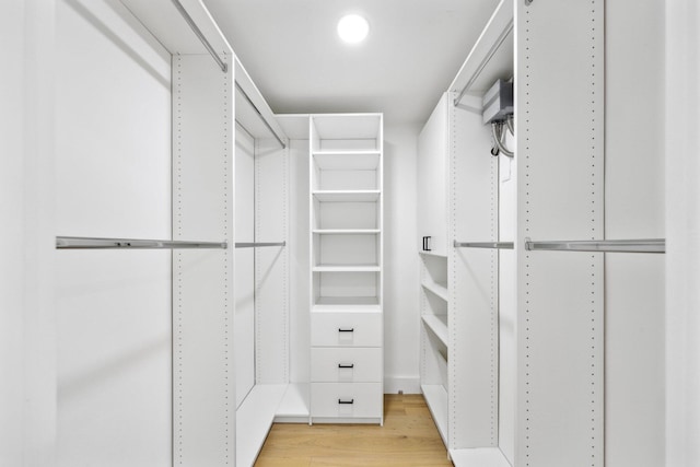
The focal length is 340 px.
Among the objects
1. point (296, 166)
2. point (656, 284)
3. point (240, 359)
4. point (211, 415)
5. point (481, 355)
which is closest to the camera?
point (656, 284)

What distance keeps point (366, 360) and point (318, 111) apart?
68.4 inches

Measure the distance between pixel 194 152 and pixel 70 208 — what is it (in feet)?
1.85

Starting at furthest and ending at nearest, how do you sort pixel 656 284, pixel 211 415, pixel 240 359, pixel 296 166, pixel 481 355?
1. pixel 296 166
2. pixel 240 359
3. pixel 481 355
4. pixel 211 415
5. pixel 656 284

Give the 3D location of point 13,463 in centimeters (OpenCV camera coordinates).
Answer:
(-43, 29, 44)

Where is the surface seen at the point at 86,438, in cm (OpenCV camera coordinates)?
(-74, 58, 97)

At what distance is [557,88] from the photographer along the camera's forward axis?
1.01 m

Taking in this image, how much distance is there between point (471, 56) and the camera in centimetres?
149

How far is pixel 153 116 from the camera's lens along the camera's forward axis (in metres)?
1.30

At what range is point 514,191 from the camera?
104 centimetres

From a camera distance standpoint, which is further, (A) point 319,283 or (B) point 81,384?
(A) point 319,283

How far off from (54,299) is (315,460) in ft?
5.90

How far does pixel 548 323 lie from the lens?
101 cm

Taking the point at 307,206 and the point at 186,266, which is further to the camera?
the point at 307,206

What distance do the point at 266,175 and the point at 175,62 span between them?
125cm

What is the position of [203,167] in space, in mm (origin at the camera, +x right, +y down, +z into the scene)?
(-600, -270, 1414)

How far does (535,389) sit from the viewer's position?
101cm

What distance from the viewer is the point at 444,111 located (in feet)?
6.31

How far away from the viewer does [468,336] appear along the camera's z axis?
1.82 m

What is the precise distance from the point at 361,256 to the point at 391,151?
2.80 feet

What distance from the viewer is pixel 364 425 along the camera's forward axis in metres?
2.18

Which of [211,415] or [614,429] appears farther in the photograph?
[211,415]

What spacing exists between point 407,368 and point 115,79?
8.18ft
